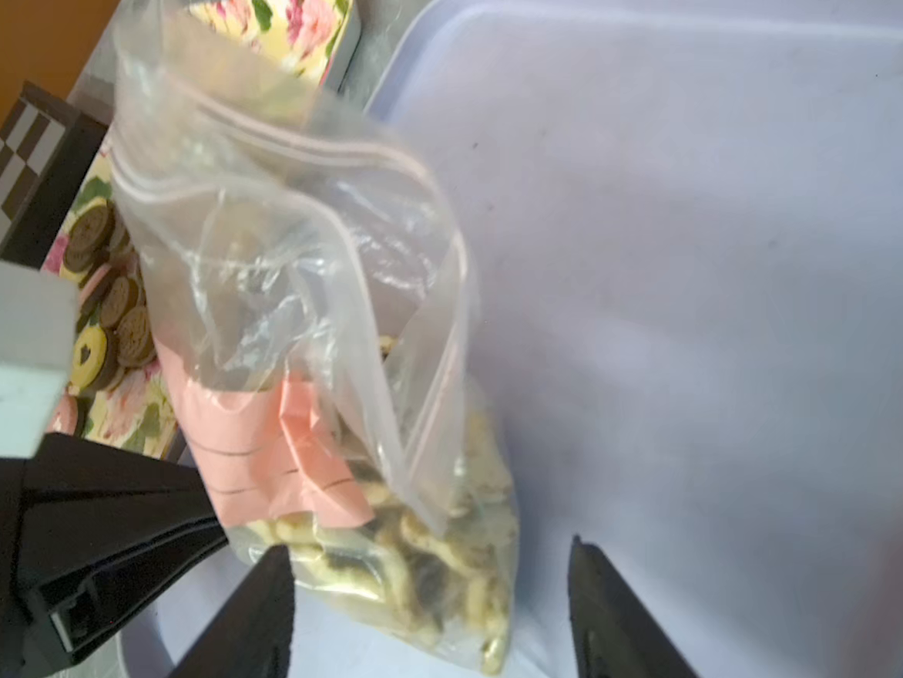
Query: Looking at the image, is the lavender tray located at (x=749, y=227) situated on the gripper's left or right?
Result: right
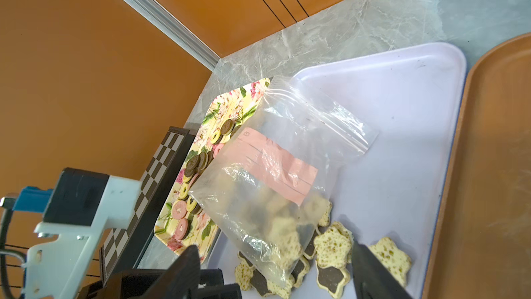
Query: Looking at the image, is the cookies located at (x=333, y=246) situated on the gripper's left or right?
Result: right
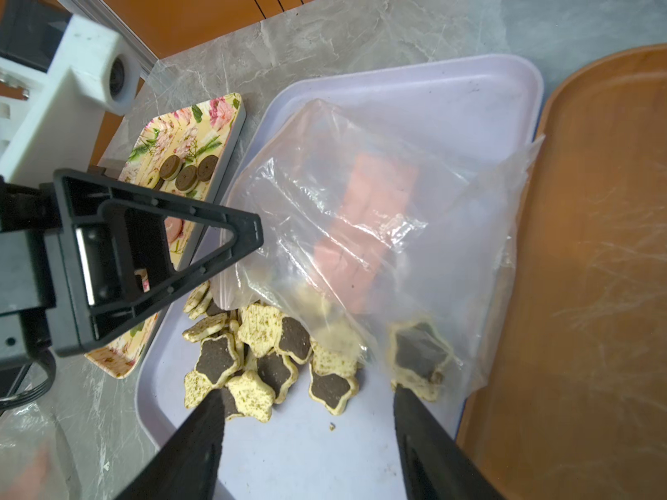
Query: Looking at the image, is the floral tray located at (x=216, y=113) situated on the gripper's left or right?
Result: left
